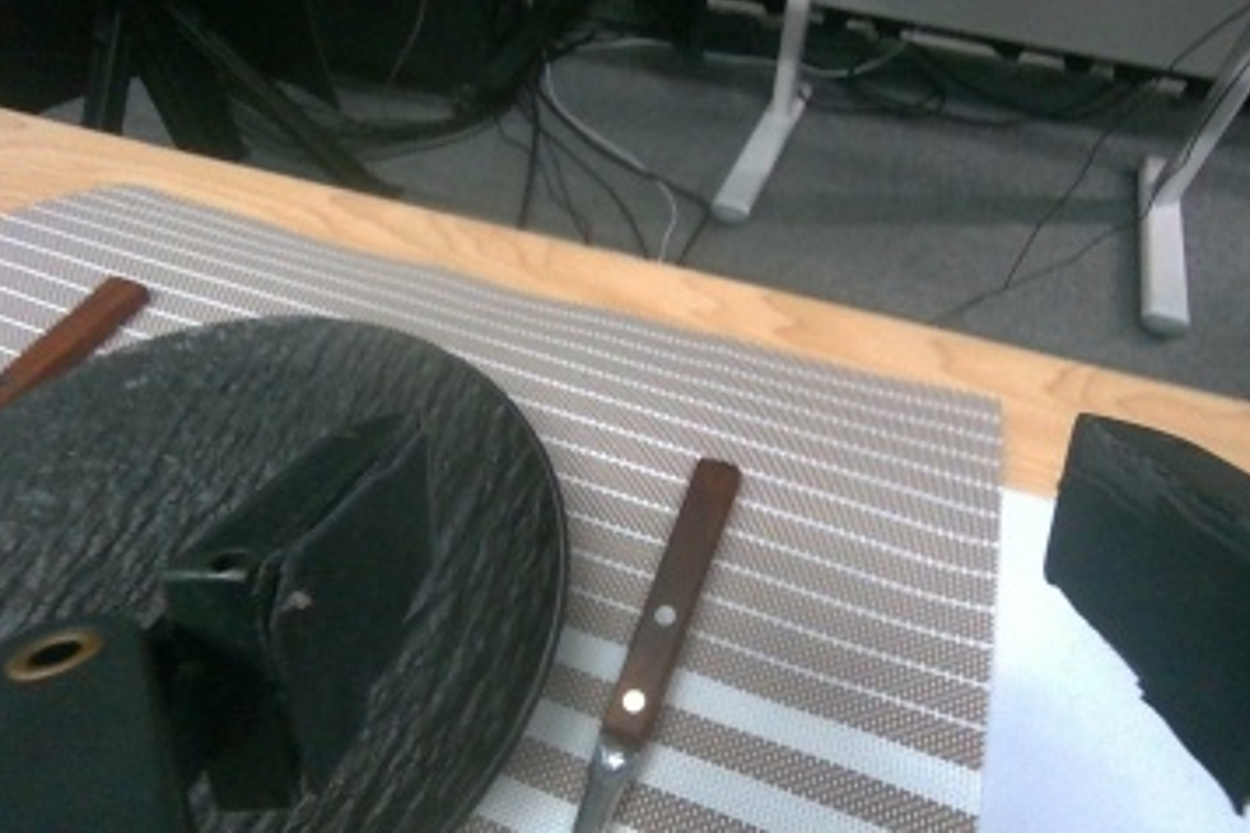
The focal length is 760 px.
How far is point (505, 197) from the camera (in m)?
1.429
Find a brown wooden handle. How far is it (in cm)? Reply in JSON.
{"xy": [632, 712], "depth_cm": 21.0}
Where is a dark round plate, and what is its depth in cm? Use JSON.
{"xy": [75, 491], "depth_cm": 24.1}
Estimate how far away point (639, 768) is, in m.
0.208
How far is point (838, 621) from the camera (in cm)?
23.8
